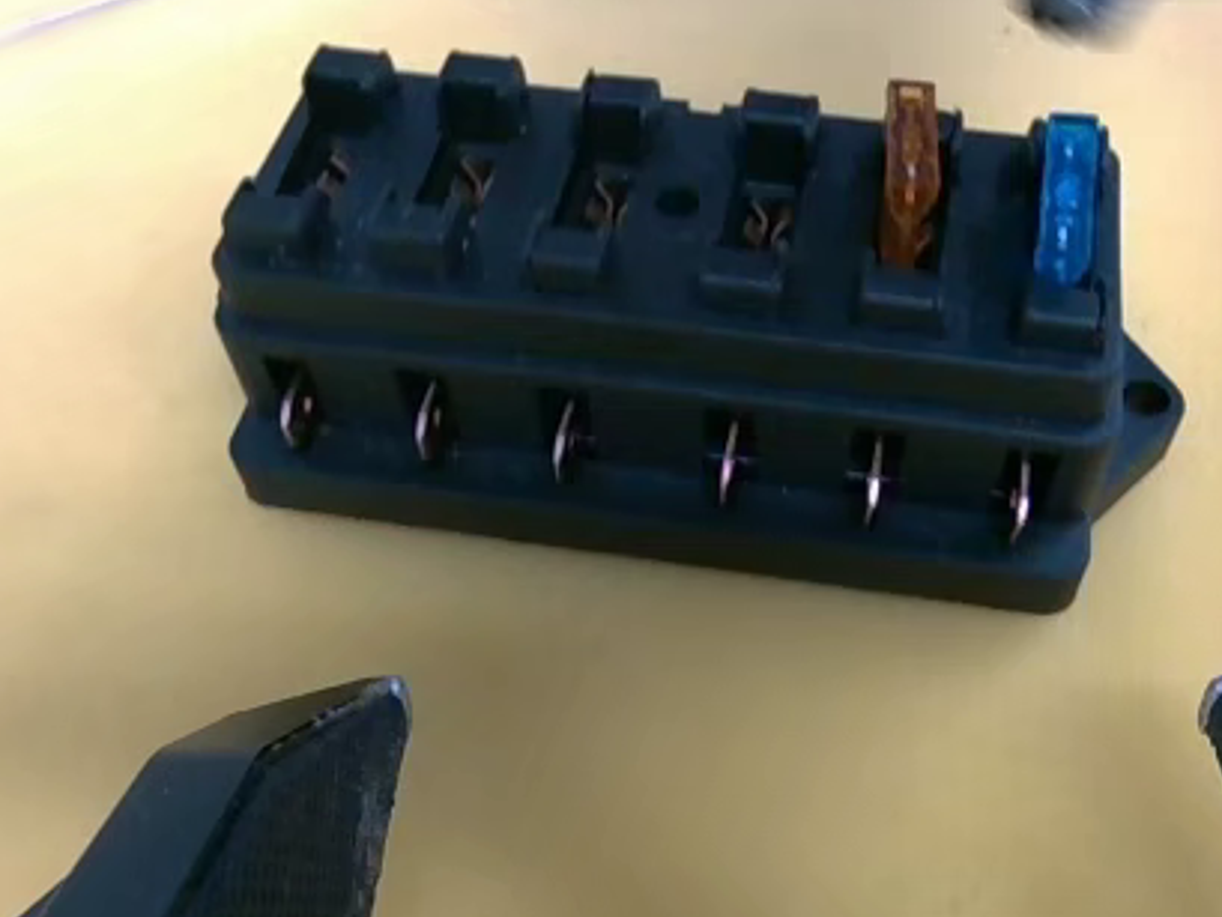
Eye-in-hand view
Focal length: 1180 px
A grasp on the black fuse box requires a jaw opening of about 0.048m.
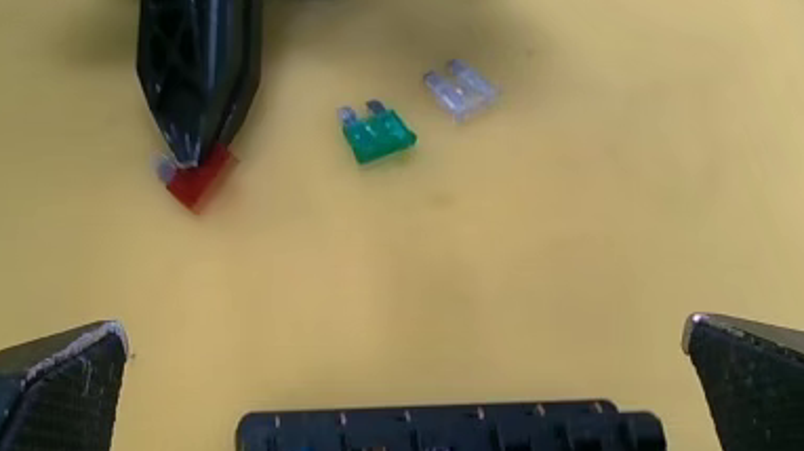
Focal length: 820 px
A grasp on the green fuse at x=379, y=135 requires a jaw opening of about 0.017m.
